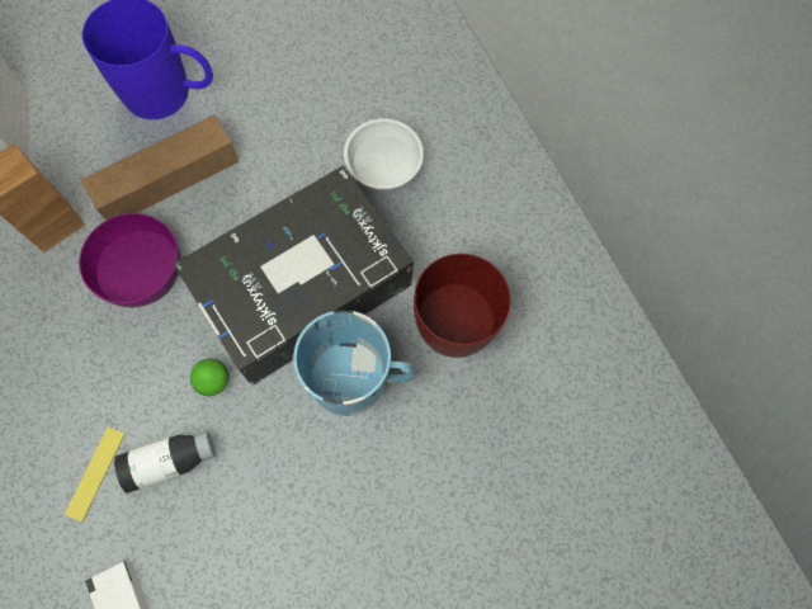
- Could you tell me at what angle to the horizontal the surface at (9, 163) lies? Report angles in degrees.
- approx. 0°
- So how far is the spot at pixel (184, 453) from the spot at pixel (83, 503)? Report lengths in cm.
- approx. 13.1 centimeters
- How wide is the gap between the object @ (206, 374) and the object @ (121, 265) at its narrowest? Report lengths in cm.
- approx. 9.6 centimeters
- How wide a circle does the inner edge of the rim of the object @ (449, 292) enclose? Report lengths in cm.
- approx. 10.3 centimeters
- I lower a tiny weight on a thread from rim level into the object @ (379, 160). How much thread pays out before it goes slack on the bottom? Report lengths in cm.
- approx. 2.0 centimeters
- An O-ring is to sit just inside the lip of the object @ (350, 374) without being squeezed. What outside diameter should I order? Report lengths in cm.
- approx. 9.4 centimeters
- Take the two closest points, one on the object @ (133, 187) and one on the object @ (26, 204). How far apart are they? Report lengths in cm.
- approx. 2.6 centimeters
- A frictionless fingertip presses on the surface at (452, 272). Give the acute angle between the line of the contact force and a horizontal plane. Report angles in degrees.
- approx. 6°
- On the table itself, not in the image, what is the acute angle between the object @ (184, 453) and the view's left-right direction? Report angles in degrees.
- approx. 19°
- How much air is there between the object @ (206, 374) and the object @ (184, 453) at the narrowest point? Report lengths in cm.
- approx. 3.9 centimeters
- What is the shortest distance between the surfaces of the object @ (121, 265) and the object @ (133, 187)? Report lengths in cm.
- approx. 1.2 centimeters
